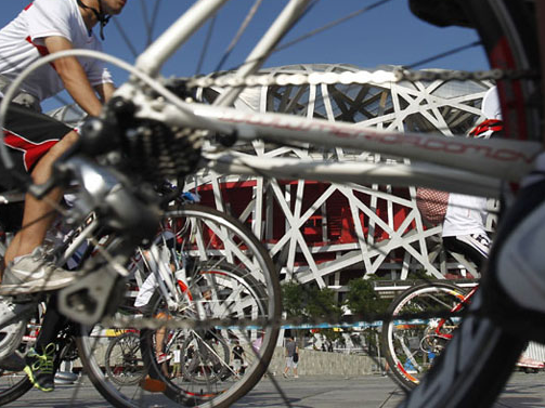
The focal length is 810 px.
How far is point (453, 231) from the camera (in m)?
4.616
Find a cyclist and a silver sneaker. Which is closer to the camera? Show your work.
Cyclist: at (31, 123), depth ≈ 273.8 cm
Silver sneaker: at (34, 275), depth ≈ 247.9 cm
Depths: 247.9 < 273.8
Closer: silver sneaker
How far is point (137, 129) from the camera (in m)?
1.564
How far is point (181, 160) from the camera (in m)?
1.600
